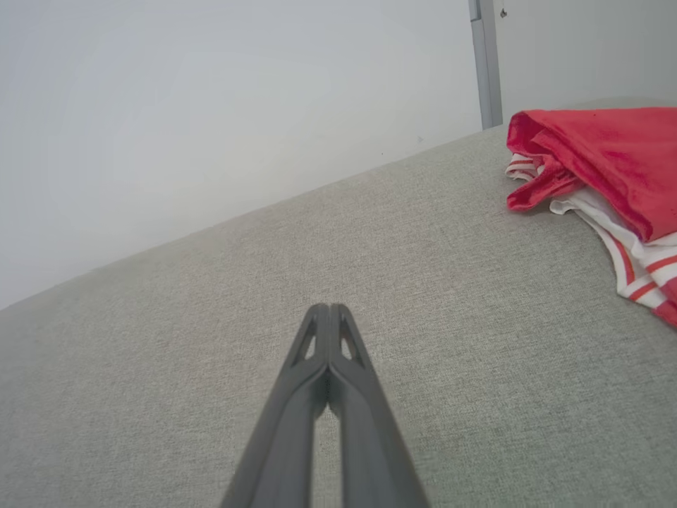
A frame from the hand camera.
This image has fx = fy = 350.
What distance is the spot at (383, 202) from the camera at?
A: 22 cm B: 34 cm C: 9 cm D: 14 cm
B
How far do you reckon the spot at (54, 322) is from the spot at (113, 188)?
A: 29 cm B: 93 cm C: 51 cm
A
Ranking the spot at (113, 188) and the spot at (571, 348) by distance from the camera, which comes out farther?
A: the spot at (571, 348) B: the spot at (113, 188)
B
Tell me by how much the spot at (320, 182) is farther from the camera than the spot at (307, 210).
A: 102 cm B: 212 cm C: 24 cm D: 49 cm
C
Quick one: the spot at (575, 24) or the spot at (54, 322), which is farther out from the camera?
A: the spot at (575, 24) B: the spot at (54, 322)
A
Estimate, in the real 3D scene, the distance from the spot at (571, 348) to the spot at (575, 24).
A: 125 cm B: 65 cm
B
What's the spatial distance between the spot at (307, 210) and the spot at (320, 182)?
A: 49 cm B: 25 cm
B
